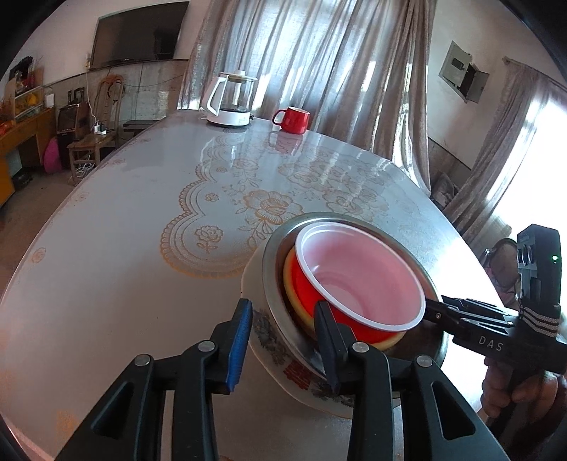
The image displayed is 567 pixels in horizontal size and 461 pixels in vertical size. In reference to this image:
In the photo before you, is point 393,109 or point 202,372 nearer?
point 202,372

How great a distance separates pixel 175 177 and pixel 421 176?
218.8cm

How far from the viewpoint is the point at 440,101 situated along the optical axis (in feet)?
5.006

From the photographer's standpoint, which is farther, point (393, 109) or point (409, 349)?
point (393, 109)

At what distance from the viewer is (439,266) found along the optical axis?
13.88 inches

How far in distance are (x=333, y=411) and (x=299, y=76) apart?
1946 millimetres

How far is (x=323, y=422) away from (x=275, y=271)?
0.131 metres

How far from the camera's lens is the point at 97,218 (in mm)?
205

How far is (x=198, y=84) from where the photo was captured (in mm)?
1323

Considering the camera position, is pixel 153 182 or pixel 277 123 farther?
pixel 277 123

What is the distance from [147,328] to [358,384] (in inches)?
6.47

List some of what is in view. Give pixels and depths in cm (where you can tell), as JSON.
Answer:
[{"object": "yellow bowl", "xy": [294, 301], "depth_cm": 12.5}, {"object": "patterned ceramic plate", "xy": [269, 337], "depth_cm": 13.1}, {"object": "round table", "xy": [117, 255], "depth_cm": 18.2}, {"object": "steel bowl", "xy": [280, 284], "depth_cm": 13.4}, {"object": "glass kettle", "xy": [232, 98]}, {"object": "red mug", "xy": [292, 119], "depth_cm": 63.6}]

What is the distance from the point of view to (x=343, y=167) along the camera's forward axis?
55.4cm

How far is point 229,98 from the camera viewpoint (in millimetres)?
500

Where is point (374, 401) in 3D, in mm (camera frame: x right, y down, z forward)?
(27, 46, 49)

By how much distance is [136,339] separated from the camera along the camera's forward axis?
137 millimetres

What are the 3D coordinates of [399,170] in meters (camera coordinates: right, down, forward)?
(0.509, -0.334, 0.805)

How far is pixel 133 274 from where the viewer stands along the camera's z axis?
17.7 cm
